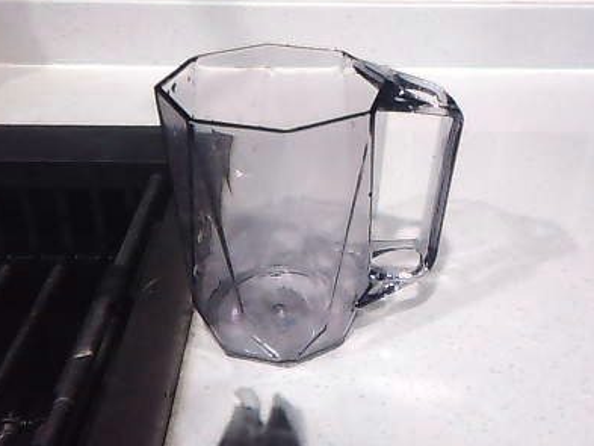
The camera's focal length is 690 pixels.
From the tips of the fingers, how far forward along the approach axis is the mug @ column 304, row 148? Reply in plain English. The along-axis distance from the fingertips to the mug @ column 304, row 148 works out to 12.4 centimeters.
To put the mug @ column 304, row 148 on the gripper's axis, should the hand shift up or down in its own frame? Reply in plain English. In the gripper's own frame, the vertical direction toward the mug @ column 304, row 148 is down.
